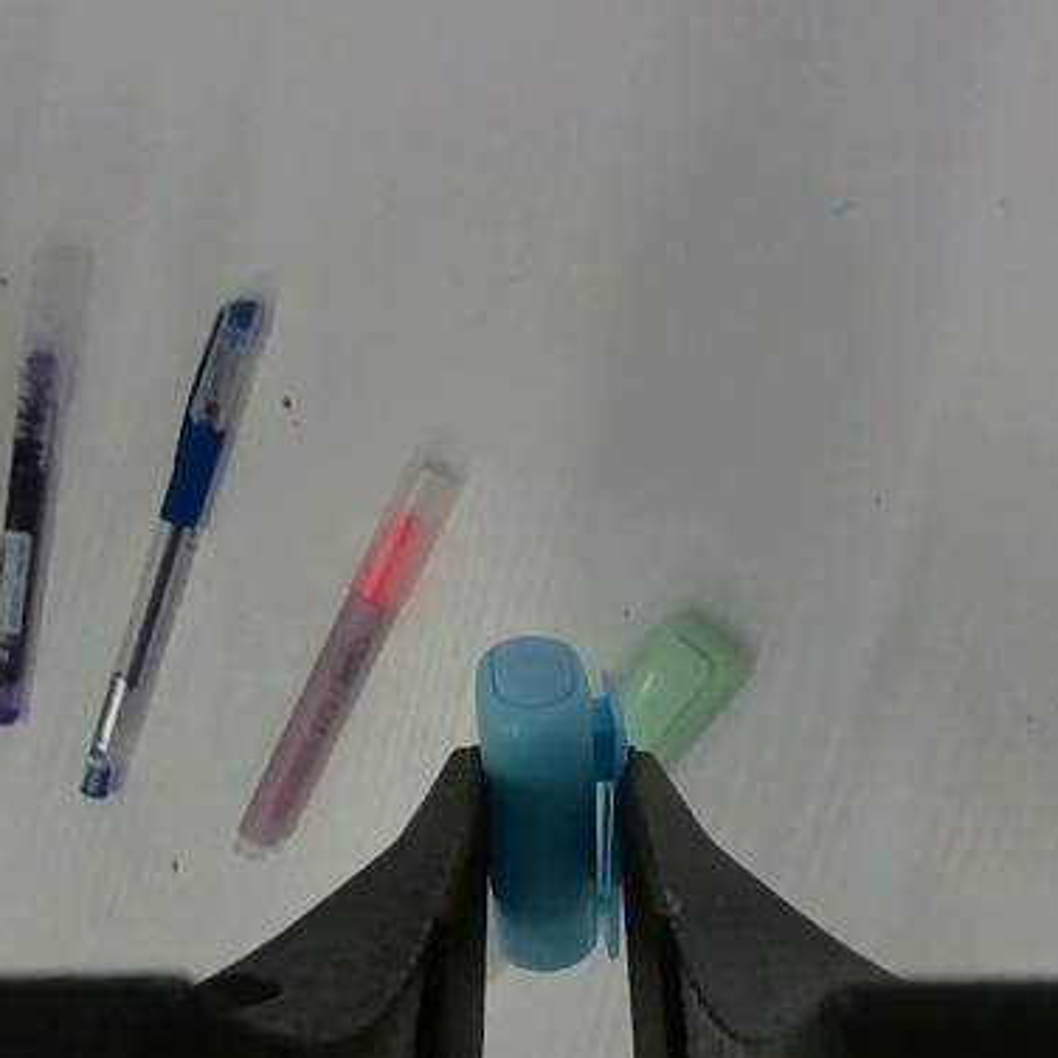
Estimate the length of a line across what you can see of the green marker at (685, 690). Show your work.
Actual size ≈ 2.4 cm
Opposite edges: (638, 650), (713, 714)
Size in the image = √((713 − 638)² + (714 − 650)²) = 99 px
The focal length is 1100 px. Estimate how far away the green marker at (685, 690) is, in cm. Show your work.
Distance from the camera = focal length × actual size / size in the image = 1100 × 2.4 / 99 = 26.7 cm
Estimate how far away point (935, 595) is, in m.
0.27
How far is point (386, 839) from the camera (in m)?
0.30
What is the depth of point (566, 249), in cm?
28.9
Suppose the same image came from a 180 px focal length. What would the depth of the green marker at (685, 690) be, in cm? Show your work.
Distance from the camera = focal length × actual size / size in the image = 180 × 2.4 / 99 = 4.4 cm
